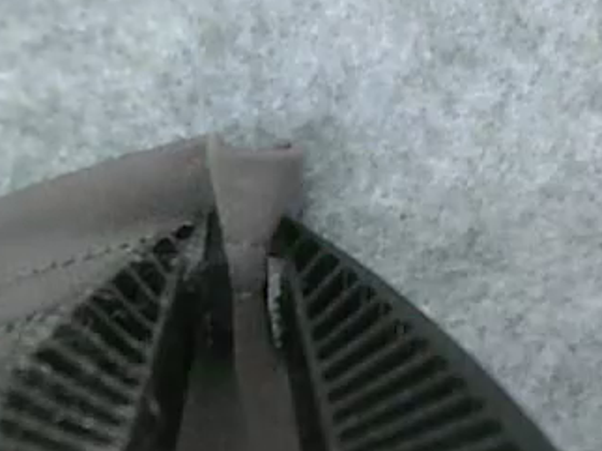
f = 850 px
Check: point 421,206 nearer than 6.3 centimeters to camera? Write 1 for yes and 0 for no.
0

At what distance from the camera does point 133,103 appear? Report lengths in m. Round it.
0.12 meters.

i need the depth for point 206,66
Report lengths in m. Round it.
0.12 meters.

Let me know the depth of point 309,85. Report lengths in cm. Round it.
12 centimeters.

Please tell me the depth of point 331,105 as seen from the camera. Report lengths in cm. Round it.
12 centimeters.

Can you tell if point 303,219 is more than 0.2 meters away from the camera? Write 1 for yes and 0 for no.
0

